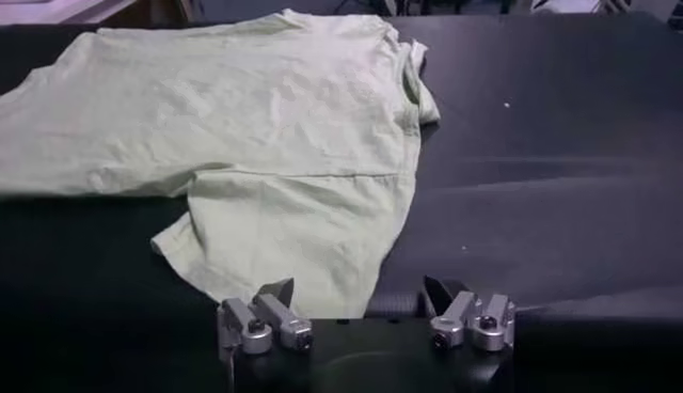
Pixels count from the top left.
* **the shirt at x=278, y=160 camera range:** 33.0 centimeters
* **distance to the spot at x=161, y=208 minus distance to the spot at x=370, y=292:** 6.6 centimeters
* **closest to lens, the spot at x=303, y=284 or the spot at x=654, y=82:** the spot at x=303, y=284
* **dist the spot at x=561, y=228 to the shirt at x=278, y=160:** 24.3 centimeters
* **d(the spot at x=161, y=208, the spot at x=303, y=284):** 15.0 centimeters
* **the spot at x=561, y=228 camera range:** 26.5 centimeters
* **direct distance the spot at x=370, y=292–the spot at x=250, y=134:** 21.7 centimeters
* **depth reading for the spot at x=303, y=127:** 36.8 centimeters
